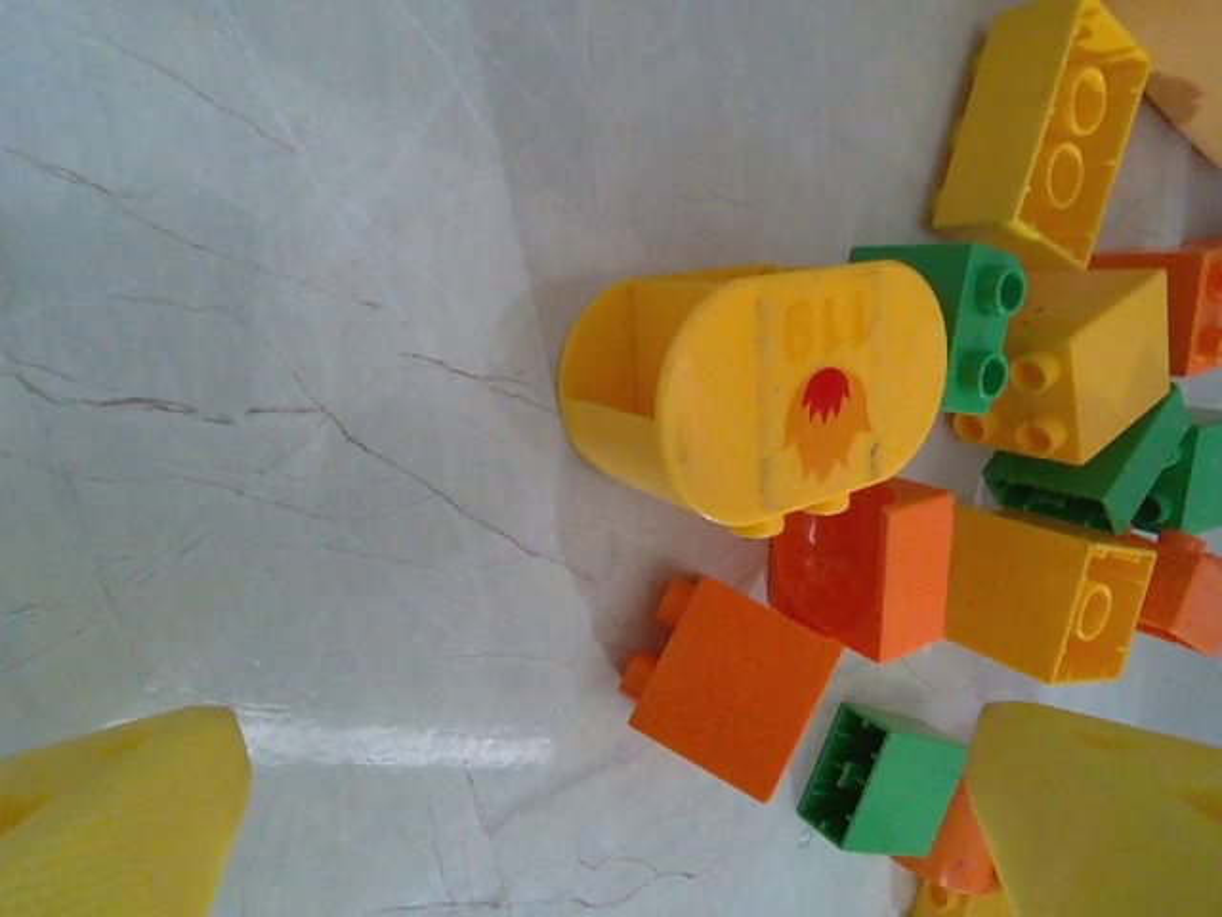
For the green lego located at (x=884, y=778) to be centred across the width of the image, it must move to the left.
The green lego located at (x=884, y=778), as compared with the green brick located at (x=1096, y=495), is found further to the left in the image.
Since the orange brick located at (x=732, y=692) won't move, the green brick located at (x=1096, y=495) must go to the left in the image to meet it.
